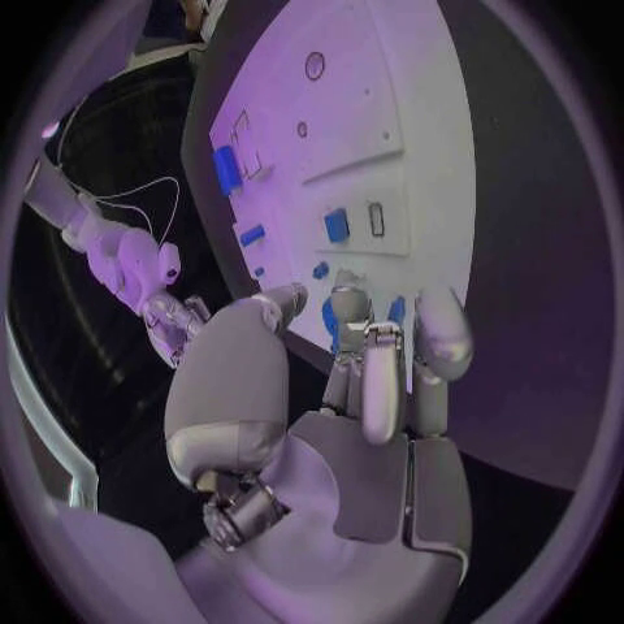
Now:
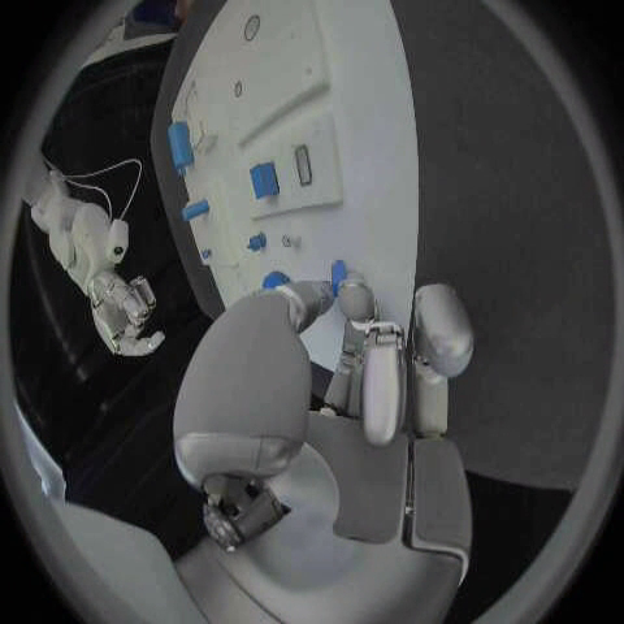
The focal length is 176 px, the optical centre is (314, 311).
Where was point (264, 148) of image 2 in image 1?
[334, 194]
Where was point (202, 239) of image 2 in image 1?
[254, 259]
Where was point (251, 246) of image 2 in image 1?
[314, 275]
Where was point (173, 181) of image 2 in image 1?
[215, 200]
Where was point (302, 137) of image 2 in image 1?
[376, 195]
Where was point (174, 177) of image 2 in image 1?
[217, 197]
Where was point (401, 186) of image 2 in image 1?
[458, 248]
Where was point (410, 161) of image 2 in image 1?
[467, 230]
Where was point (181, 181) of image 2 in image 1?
[226, 202]
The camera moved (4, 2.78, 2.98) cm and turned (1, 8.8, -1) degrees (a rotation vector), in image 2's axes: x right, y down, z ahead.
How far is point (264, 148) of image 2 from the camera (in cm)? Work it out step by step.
Match in image 1: (334, 194)
Lens distortion: too large to triangulate
Depth ≈ 12.5 cm
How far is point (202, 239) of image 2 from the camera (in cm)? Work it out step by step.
Match in image 1: (254, 259)
Lens distortion: too large to triangulate
Depth ≈ 27.4 cm
